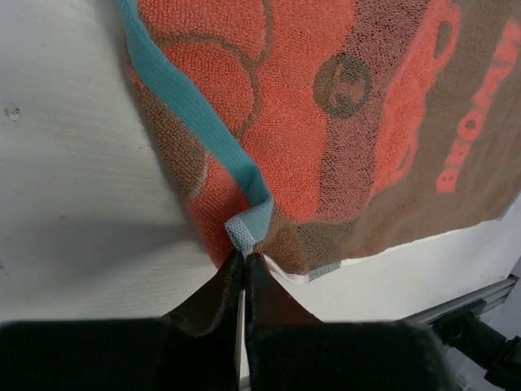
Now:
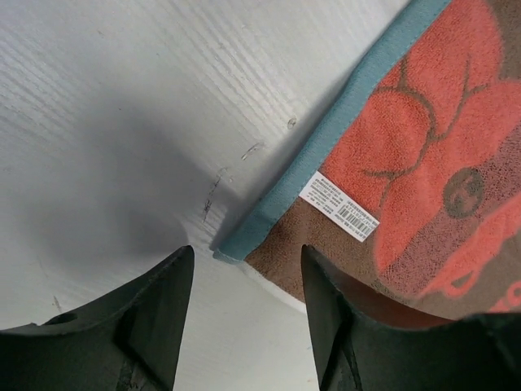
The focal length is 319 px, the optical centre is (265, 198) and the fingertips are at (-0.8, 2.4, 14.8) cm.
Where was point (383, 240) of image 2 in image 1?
[286, 194]
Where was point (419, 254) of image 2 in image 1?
[343, 177]
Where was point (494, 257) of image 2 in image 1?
[424, 117]
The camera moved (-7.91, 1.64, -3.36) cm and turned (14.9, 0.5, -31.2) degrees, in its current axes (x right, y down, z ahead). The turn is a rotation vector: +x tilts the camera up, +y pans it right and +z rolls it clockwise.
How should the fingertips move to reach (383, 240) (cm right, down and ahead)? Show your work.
Match in image 1: (286, 194)
Lens distortion: small
Corrected for the turn = (286, 194) rotated by (-14.9, -0.5, 31.2) degrees = (260, 286)
Disparity in x = 260 - 383 = -123 px
Pixels from centre = 260 - 265 = -5 px
Depth = (focal length × move right - pixels from centre × move ahead) / disparity = (319 × (-7.91) - (-5) × (-3.36)) / (-123) = (-2523.29 - 16.8) / (-123) = -2540.09 / (-123) = 20.7 cm
Right of the camera = (x - centre x) × depth / focal length = (383 - 265) × 20.7 / 319 = 7.7 cm
Down from the camera = (y - centre y) × depth / focal length = (240 - 198) × 20.7 / 319 = 2.7 cm
From the fingertips = (right, down, depth) - fingertips = (7.7, 2.7, 20.7) - (-0.8, 2.4, 14.8) = (8.5, 0.3, 5.9) cm
Between the fingers? no
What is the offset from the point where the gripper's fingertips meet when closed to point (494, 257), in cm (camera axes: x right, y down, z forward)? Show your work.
Match in image 1: (424, 117)
Lens distortion: small
Corrected for the turn = (424, 117) rotated by (-14.9, -0.5, 31.2) degrees = (418, 290)
Disparity in x = 418 - 494 = -76 px
Pixels from centre = 418 - 265 = 153 px
Depth = (focal length × move right - pixels from centre × move ahead) / disparity = (319 × (-7.91) - 153 × (-3.36)) / (-76) = (-2523.29 - (-514.08)) / (-76) = -2009.21 / (-76) = 26.4 cm
Right of the camera ≈ 19.3 cm
Down from the camera ≈ 5.0 cm
From the fingertips = (right, down, depth) - fingertips = (19.3, 5.0, 26.4) - (-0.8, 2.4, 14.8) = (20.1, 2.6, 11.6) cm
Between the fingers? no
